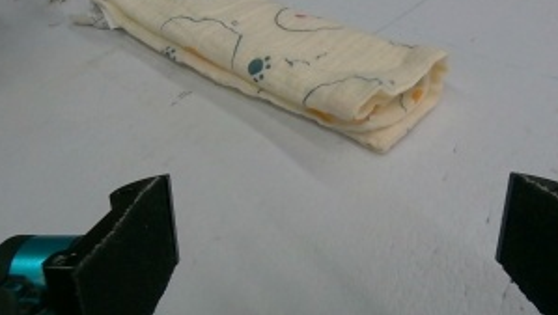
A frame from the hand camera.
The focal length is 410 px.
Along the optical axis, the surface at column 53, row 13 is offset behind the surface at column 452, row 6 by 10.1 cm.
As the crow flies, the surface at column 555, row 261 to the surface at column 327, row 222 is 10.4 cm.
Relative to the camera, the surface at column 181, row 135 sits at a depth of 23.4 cm.
